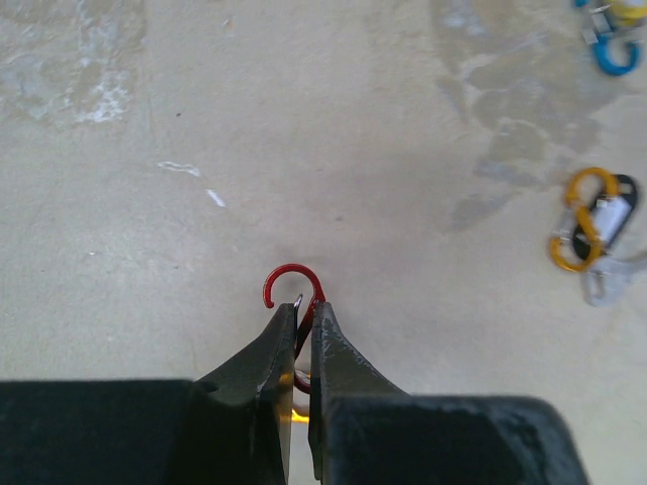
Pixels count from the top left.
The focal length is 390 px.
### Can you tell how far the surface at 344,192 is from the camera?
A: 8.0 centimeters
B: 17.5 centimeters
B

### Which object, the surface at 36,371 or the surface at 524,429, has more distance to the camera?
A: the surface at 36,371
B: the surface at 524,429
A

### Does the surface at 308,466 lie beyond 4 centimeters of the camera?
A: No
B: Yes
B

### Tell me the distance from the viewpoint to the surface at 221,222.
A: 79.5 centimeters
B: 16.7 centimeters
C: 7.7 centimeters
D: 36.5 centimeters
B

